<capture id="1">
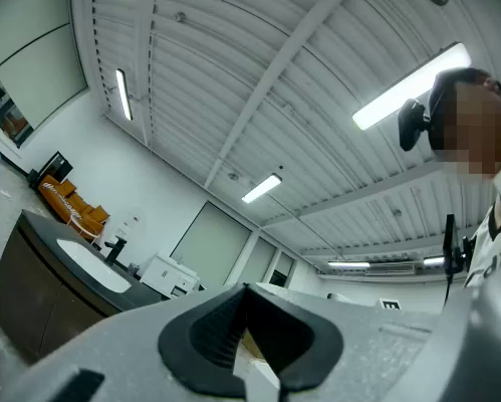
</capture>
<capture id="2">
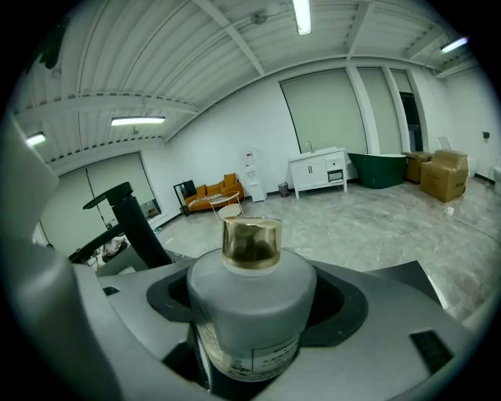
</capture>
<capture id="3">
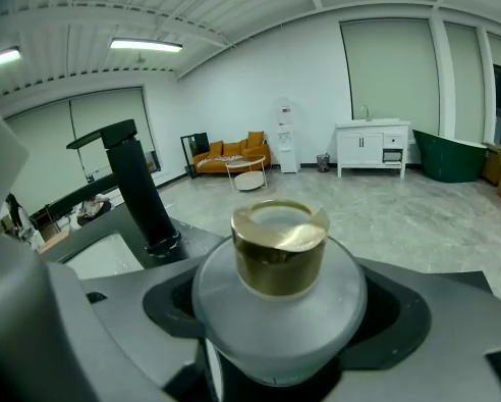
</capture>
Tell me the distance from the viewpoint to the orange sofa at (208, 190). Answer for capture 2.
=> 3.57m
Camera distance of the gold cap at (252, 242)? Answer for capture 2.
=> 0.07m
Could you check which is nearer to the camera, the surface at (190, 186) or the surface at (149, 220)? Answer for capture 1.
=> The surface at (149, 220)
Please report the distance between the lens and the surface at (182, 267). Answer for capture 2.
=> 0.08m
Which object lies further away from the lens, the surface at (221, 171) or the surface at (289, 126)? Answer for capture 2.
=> The surface at (221, 171)
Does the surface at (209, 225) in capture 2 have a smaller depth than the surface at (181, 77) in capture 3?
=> Yes
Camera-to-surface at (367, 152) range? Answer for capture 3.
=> 1.64m
